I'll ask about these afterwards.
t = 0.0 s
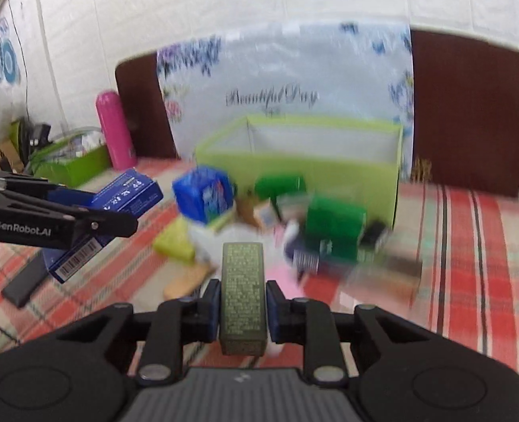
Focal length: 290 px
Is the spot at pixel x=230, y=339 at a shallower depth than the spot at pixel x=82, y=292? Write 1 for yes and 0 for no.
1

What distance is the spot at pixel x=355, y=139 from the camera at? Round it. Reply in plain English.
Estimated at 46 cm.

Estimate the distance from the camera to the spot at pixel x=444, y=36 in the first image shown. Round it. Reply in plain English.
It's roughly 31 cm from the lens.

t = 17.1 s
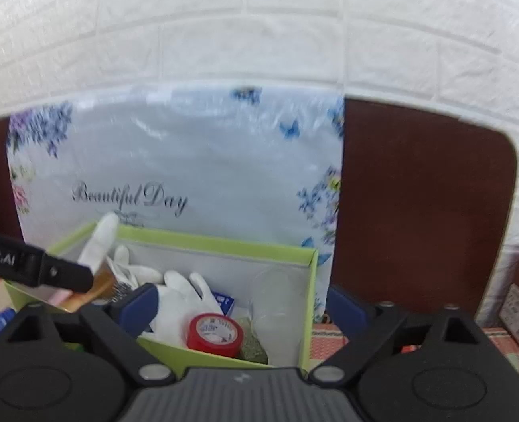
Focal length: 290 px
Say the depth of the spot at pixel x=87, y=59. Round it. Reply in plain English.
The camera is 31 cm from the spot at pixel x=87, y=59.

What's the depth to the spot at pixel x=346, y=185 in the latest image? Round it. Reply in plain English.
28 cm or so.

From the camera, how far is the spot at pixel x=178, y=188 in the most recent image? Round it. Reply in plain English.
The camera is 31 cm from the spot at pixel x=178, y=188 in the most recent image.

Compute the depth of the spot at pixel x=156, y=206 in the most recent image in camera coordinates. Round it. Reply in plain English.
About 32 cm from the camera.

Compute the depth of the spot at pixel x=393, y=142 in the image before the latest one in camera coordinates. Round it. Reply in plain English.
That's 42 cm.

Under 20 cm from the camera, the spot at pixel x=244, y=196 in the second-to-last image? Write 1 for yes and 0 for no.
0

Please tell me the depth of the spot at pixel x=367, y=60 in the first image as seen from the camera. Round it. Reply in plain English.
The spot at pixel x=367, y=60 in the first image sits about 39 cm away.

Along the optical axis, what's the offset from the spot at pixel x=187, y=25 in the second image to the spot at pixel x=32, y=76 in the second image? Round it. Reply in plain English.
Roughly 5 cm farther from the camera.

